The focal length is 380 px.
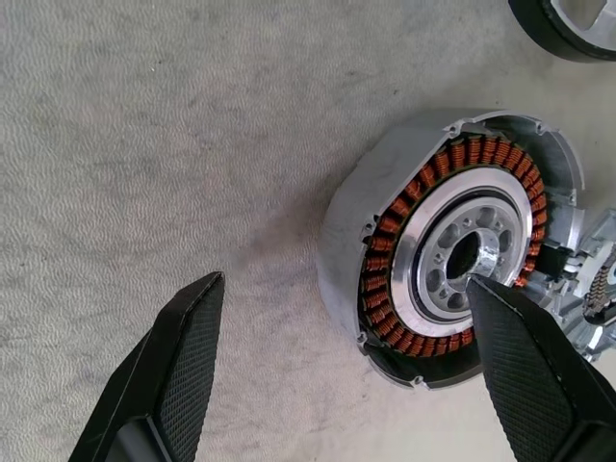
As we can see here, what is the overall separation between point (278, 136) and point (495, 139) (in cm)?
6.5

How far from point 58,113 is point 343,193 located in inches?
2.98

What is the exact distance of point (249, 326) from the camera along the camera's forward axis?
123 millimetres

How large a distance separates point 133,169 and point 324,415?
0.118 m

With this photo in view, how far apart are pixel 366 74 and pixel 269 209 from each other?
0.164ft

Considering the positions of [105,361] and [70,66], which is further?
[105,361]

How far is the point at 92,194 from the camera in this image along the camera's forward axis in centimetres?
9.4

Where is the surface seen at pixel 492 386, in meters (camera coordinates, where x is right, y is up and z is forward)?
(0.045, -0.037, 0.088)

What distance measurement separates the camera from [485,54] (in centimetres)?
13.1

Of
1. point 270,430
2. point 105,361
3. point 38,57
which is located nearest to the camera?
point 38,57

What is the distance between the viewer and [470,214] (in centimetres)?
11.6

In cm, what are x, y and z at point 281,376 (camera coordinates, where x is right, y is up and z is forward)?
(-0.7, -5.3, 13.6)

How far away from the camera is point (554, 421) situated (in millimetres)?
66

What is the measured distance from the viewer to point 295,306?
0.129 metres

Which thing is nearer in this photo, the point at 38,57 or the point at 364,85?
the point at 38,57

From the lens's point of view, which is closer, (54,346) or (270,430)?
(54,346)

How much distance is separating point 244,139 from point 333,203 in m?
0.033

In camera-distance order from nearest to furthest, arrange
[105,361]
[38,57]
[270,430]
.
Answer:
1. [38,57]
2. [105,361]
3. [270,430]

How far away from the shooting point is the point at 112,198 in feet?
0.313

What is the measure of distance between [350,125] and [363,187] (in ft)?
0.072

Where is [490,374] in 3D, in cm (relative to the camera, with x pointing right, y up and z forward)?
(4.5, -3.5, 8.9)

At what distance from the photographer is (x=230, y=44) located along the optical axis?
0.097m

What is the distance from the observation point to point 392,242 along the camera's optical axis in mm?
110
